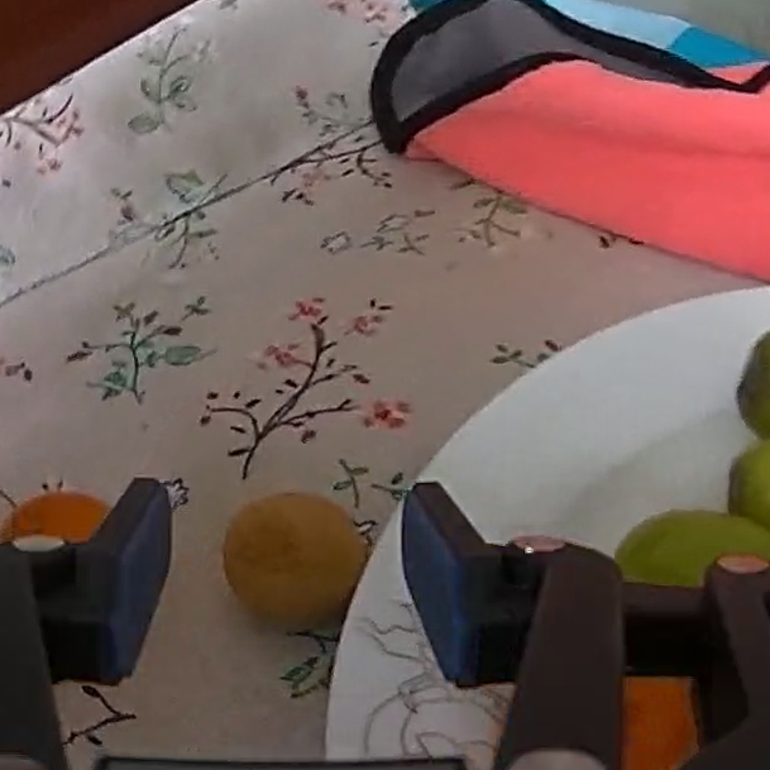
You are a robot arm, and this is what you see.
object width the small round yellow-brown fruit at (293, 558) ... 29 mm
